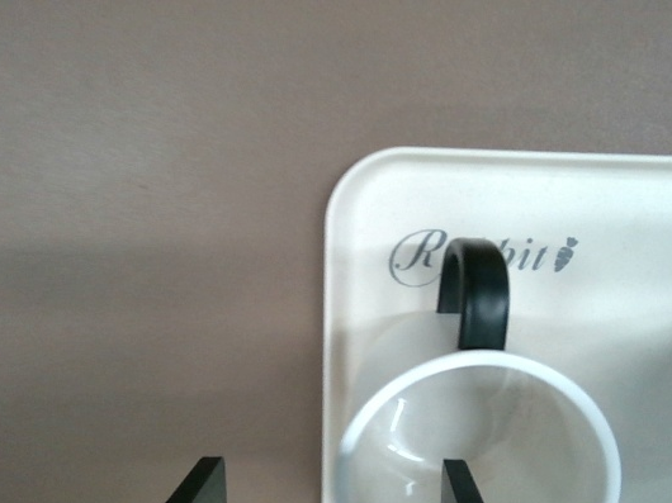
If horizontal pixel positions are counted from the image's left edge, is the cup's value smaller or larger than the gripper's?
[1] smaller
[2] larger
[2]
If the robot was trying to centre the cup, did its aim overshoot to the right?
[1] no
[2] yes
[1]
